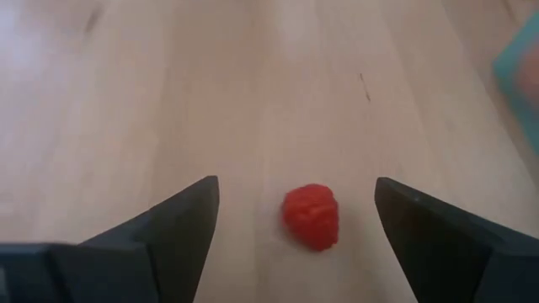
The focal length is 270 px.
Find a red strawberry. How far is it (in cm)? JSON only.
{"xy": [309, 209], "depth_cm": 10.8}
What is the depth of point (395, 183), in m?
0.10
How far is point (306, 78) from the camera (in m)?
0.16
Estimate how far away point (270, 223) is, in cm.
12.4
